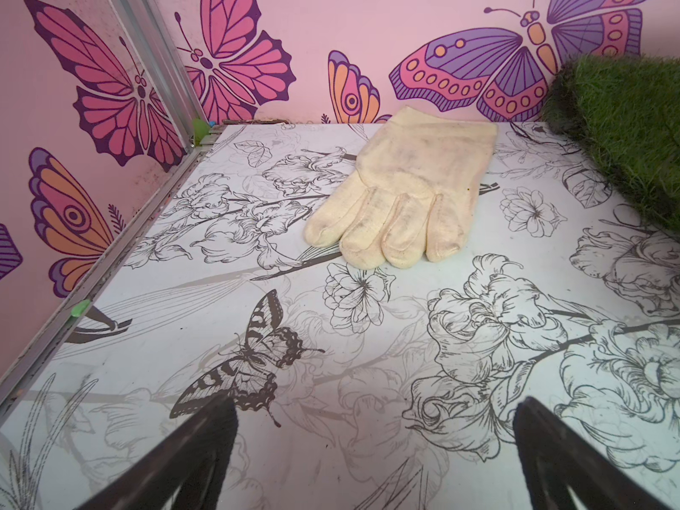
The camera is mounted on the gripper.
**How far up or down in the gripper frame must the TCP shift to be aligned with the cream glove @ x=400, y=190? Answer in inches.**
Up 0.4 inches

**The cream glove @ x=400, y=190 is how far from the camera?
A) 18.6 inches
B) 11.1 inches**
B

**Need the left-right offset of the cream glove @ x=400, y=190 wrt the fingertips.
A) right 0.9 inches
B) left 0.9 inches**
A

